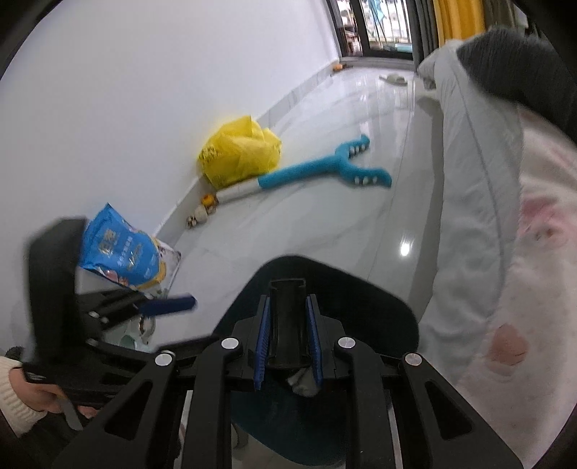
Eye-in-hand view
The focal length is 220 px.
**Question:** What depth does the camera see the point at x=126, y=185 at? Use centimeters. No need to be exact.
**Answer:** 58 cm.

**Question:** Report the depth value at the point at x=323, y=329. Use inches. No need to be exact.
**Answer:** 4 in.

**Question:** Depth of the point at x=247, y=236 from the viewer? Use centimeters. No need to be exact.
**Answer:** 70 cm.

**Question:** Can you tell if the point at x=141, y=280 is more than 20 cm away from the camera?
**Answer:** Yep.

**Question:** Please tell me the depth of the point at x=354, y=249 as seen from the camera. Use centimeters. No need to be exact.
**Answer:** 57 cm.

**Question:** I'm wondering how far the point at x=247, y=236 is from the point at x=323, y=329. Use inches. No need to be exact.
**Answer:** 25 in.

